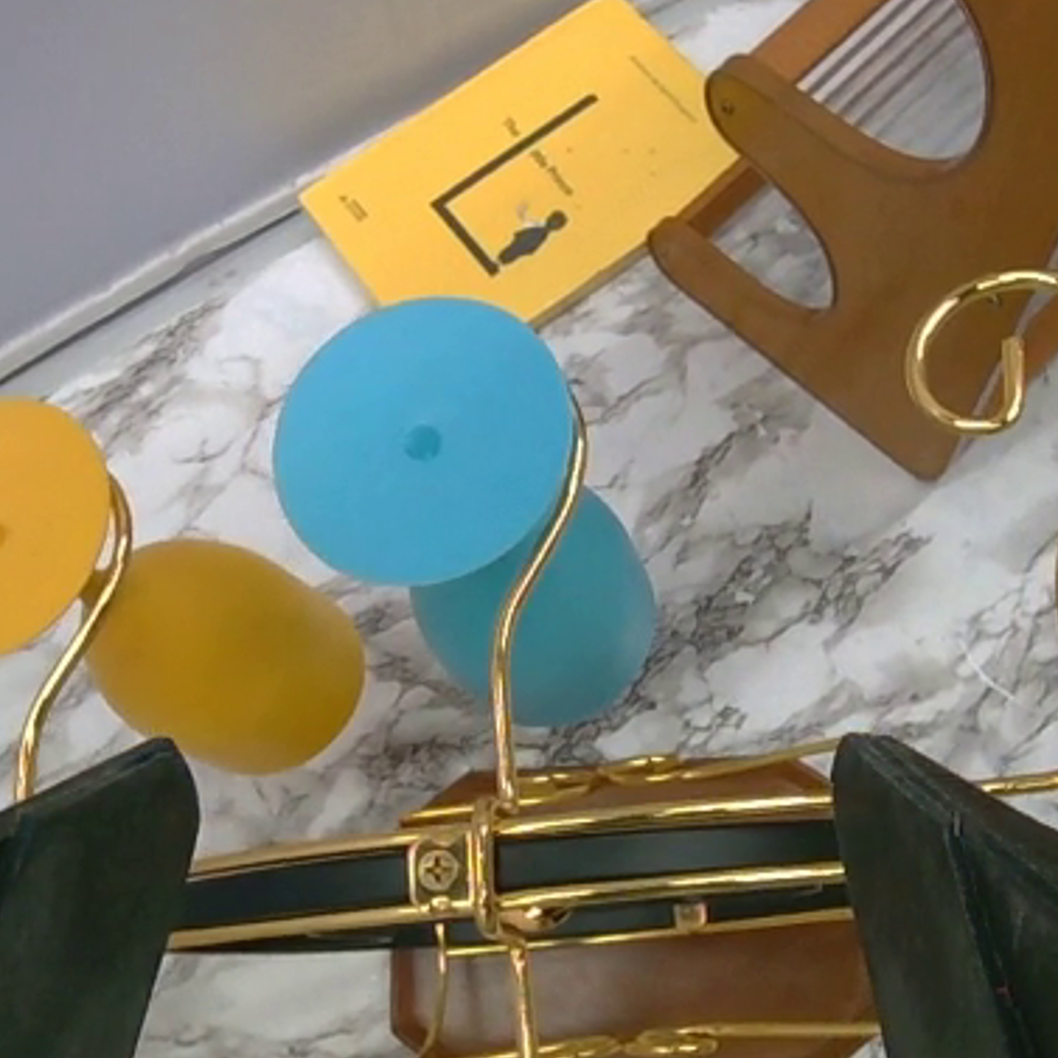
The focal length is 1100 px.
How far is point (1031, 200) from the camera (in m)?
0.33
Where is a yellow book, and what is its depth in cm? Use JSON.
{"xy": [520, 189], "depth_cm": 58.6}
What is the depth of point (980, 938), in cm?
10.0
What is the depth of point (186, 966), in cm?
50.7
